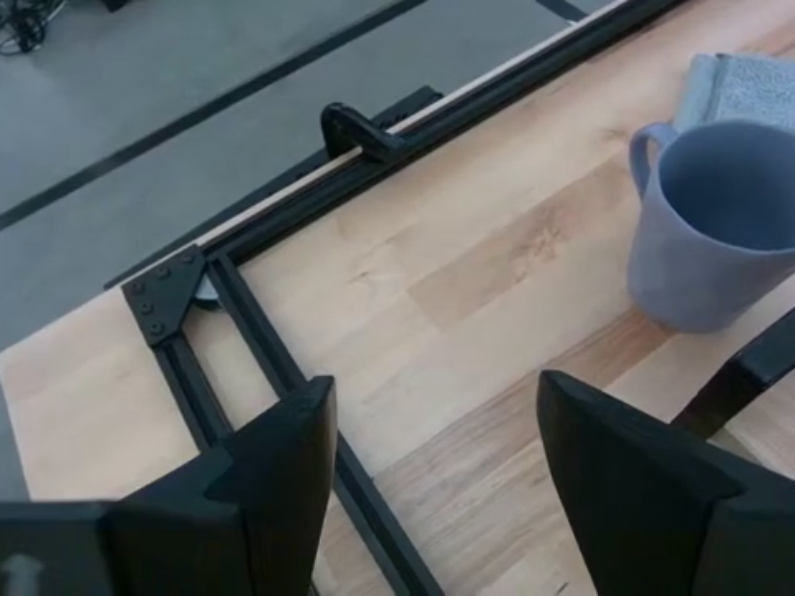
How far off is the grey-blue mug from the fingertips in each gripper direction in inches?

Travel 7.7 inches right, 0.5 inches up and 8.4 inches forward.

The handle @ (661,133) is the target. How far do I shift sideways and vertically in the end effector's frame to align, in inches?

In the gripper's own frame, pointing the fingers straight at the handle @ (661,133) calls for a shift of 5.9 inches right and 1.7 inches up.

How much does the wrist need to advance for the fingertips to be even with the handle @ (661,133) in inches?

Still 8.9 inches.

